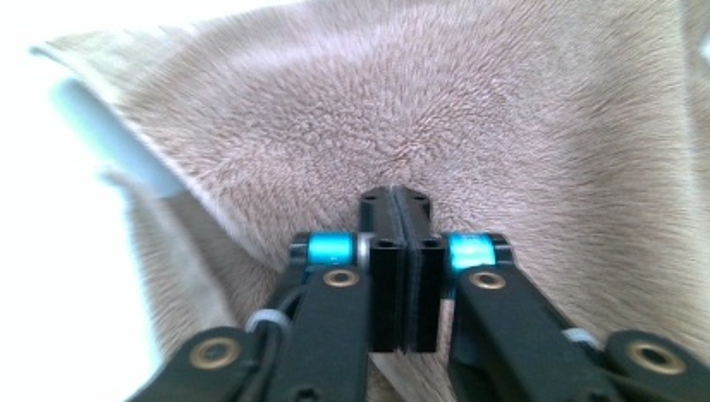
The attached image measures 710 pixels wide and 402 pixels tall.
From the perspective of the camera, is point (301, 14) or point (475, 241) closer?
point (475, 241)

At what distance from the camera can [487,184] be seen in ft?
0.543

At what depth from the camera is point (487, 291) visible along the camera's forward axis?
0.069 meters

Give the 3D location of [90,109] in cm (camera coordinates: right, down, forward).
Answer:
(-16.0, -5.6, 22.5)

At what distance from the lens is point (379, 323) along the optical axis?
0.085m

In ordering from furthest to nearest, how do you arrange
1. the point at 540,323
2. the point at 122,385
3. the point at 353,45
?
the point at 353,45 → the point at 122,385 → the point at 540,323

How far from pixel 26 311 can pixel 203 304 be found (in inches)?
3.32

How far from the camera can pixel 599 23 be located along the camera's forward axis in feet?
0.617

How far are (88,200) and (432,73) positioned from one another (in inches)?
7.28

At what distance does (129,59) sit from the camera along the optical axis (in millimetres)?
163

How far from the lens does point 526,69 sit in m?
0.183

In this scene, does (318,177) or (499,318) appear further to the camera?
(318,177)

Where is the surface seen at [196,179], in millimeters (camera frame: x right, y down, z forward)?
(-62, -8, 146)

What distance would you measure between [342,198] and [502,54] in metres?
0.108

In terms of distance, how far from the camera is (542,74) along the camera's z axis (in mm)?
184

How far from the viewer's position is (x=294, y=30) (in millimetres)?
178

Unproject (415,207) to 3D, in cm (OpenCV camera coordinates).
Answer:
(1.6, 0.2, 10.2)

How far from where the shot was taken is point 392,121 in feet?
0.551

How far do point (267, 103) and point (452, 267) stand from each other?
117 millimetres

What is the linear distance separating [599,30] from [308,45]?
14.7 cm

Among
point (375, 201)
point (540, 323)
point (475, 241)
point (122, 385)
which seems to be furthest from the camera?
point (122, 385)

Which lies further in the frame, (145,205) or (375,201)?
(145,205)

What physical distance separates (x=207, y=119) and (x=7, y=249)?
0.115 m
